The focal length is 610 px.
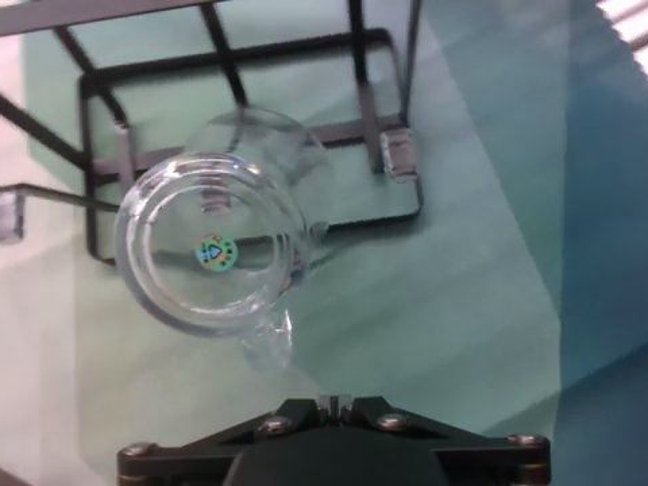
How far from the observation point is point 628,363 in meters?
0.343

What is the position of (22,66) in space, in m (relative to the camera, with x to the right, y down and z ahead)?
(-0.194, -0.113, 0.400)

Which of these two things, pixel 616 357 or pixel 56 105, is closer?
pixel 616 357

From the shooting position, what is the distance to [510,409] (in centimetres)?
34.2

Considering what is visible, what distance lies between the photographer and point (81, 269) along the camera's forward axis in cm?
37.3

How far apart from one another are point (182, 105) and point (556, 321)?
262mm

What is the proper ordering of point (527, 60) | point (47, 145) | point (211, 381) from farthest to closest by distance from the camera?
1. point (527, 60)
2. point (211, 381)
3. point (47, 145)

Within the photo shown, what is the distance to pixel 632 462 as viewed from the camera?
13.09 inches

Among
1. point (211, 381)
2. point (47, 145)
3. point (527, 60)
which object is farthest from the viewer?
point (527, 60)

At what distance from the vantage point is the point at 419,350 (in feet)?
1.154

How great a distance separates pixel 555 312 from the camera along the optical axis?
1.151 feet

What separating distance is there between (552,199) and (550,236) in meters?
0.023

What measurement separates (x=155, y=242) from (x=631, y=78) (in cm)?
31.0

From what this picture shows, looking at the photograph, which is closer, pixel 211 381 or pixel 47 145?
pixel 47 145

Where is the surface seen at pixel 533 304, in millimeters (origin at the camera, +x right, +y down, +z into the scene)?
(122, 36, 353)

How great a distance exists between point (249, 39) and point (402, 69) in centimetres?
10.1

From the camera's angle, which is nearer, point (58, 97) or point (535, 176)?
point (535, 176)

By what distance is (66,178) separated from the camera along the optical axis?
0.385 metres

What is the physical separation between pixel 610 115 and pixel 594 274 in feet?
0.330

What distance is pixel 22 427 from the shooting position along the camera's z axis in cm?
35.8

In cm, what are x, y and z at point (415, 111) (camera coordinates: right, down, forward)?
(5.7, -8.3, 38.0)

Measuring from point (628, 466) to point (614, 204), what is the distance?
149mm

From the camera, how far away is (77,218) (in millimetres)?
379
